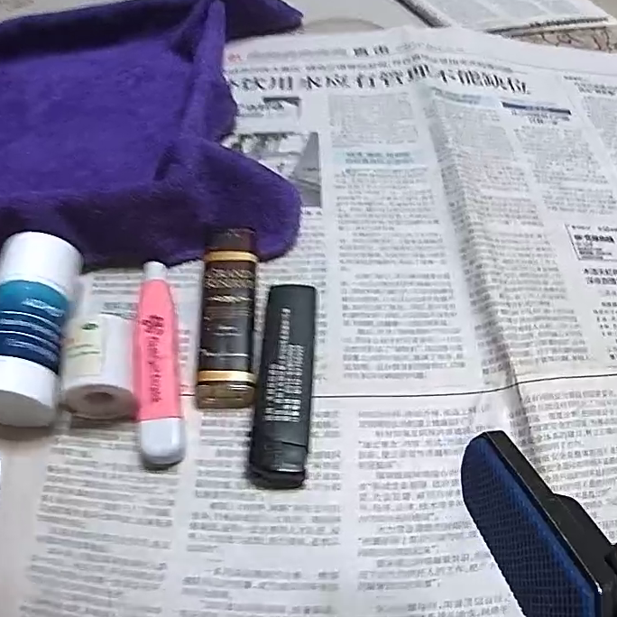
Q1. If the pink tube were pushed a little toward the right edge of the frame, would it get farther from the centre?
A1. no

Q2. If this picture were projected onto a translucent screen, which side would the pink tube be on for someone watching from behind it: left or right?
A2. right

